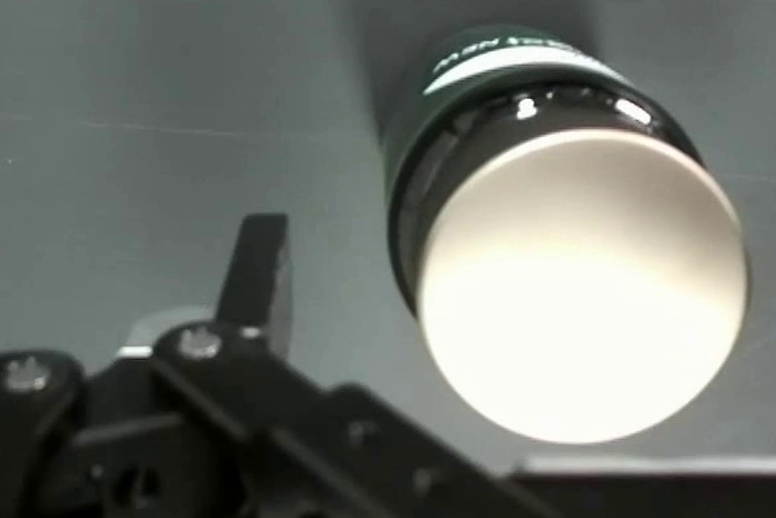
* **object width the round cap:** 55 millimeters
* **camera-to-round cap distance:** 159 millimeters
